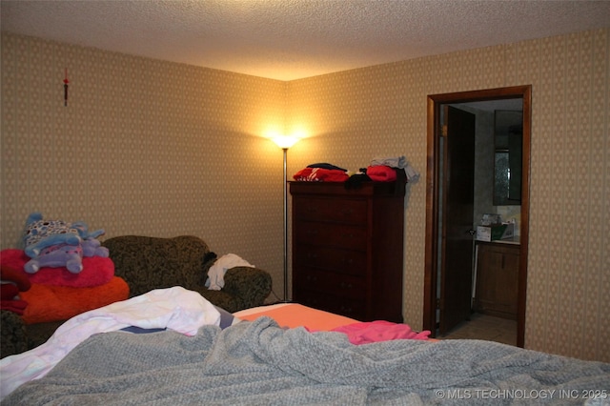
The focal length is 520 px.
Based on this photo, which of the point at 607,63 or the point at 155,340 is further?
the point at 607,63

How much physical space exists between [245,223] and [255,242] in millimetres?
245

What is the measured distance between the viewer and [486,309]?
5422 mm

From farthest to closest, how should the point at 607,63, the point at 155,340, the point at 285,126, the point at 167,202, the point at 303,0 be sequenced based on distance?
the point at 285,126 > the point at 167,202 > the point at 607,63 > the point at 303,0 > the point at 155,340

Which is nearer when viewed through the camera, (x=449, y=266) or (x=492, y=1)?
(x=492, y=1)

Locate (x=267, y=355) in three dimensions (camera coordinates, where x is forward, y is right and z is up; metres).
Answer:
(1.92, -0.14, -0.57)

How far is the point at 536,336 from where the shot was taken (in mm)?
3932

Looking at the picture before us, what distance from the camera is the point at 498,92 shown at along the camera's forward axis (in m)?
4.05

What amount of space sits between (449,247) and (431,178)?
2.24ft

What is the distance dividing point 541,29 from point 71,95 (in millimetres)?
3513

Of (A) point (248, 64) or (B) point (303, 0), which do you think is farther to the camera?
(A) point (248, 64)

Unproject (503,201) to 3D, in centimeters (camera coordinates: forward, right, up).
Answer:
(573, 220, 2)

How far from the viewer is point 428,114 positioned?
4.45 metres

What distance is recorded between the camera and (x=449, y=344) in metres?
1.94

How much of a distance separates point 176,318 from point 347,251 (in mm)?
2298

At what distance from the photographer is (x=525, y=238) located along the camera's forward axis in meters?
3.95

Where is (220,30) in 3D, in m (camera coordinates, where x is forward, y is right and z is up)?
(3.61, -0.59, 1.20)

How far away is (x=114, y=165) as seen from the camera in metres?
4.30

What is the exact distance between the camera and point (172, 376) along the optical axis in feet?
6.03

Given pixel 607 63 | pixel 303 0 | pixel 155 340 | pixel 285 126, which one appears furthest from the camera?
pixel 285 126

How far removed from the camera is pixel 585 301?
3.70 metres

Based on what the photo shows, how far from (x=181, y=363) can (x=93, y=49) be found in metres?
3.09

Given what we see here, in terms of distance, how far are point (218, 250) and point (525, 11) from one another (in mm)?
3310
